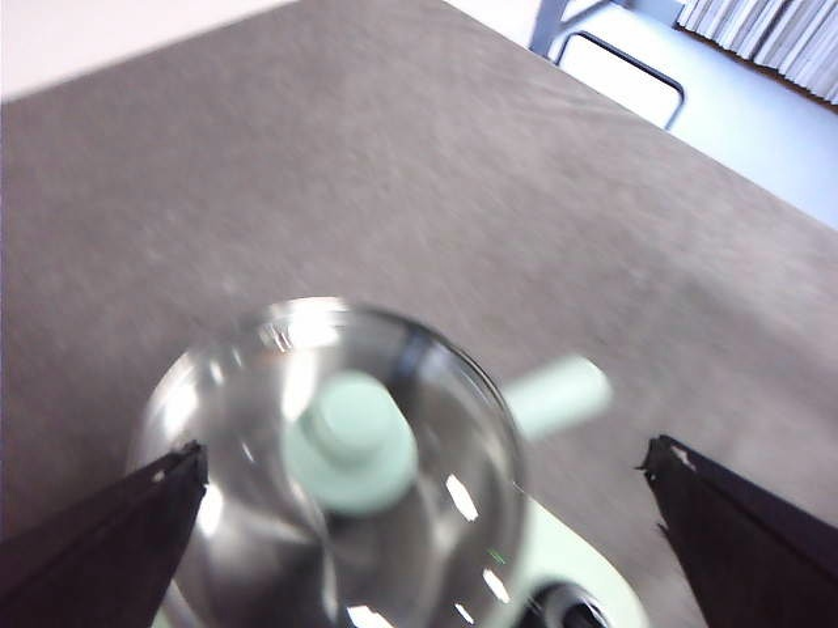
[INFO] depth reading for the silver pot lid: 23 cm
